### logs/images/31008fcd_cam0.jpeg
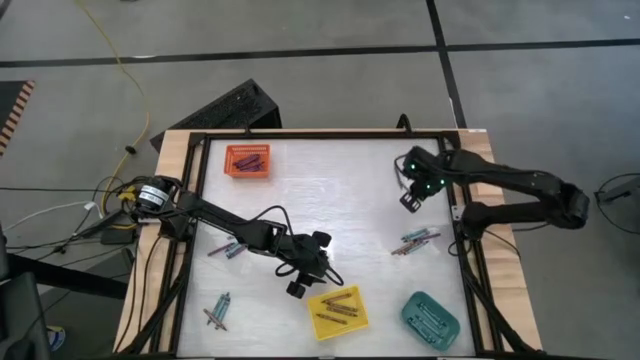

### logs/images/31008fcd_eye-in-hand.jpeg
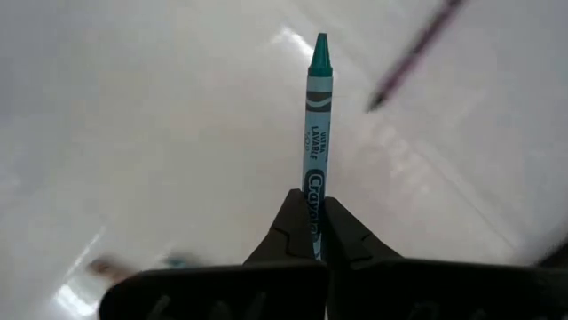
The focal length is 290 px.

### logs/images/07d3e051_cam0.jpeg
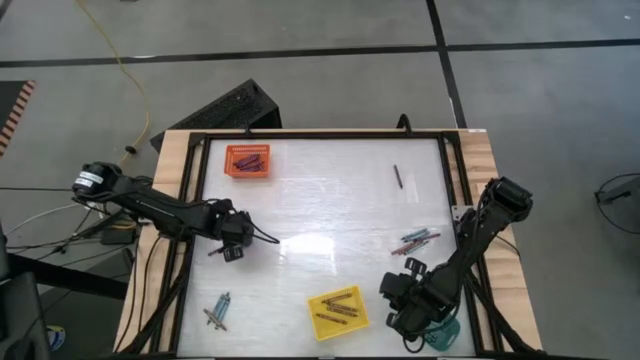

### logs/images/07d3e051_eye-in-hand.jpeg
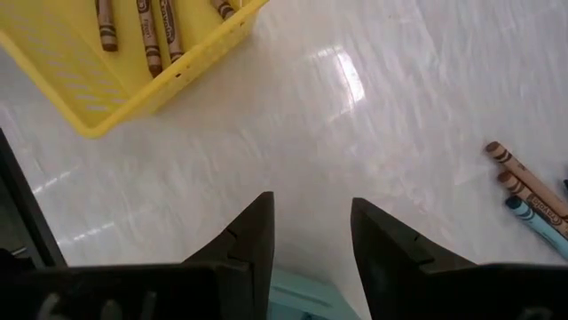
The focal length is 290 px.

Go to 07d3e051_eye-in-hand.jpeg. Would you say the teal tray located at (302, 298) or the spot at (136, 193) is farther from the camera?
the spot at (136, 193)

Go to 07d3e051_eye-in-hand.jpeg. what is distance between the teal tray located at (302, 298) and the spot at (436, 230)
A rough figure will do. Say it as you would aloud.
four inches

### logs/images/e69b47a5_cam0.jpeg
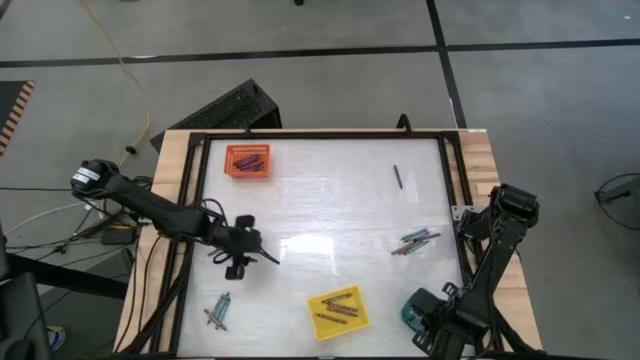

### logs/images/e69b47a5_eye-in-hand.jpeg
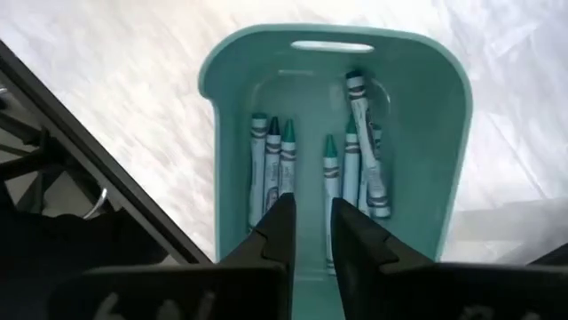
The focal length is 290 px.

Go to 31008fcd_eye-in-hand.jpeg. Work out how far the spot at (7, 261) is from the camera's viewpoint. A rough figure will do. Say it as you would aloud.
nine inches

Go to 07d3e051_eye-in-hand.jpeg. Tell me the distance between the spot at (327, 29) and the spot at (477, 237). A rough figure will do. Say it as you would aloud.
seven inches

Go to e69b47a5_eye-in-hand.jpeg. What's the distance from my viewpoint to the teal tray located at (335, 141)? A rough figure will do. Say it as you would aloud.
seven inches

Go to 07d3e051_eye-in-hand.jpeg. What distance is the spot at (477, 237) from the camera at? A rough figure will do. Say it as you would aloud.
eight inches

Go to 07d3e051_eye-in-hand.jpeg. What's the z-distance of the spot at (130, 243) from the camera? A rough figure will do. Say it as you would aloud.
seven inches

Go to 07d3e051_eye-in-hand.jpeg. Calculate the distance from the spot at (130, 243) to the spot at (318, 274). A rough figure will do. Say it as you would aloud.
five inches

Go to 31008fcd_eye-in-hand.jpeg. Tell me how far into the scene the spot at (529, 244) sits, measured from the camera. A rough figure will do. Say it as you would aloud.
eight inches

